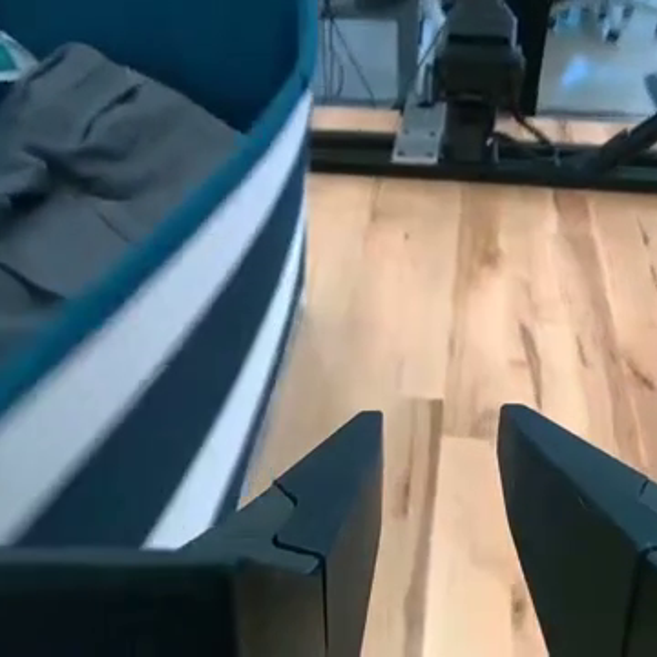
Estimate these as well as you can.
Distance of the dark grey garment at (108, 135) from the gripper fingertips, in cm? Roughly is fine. About 31cm.
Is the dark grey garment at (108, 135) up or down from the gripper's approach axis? Up.
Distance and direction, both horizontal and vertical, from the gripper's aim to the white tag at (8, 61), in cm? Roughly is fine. 27cm left; 9cm up.
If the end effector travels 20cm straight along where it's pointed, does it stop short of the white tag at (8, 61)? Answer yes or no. Yes.
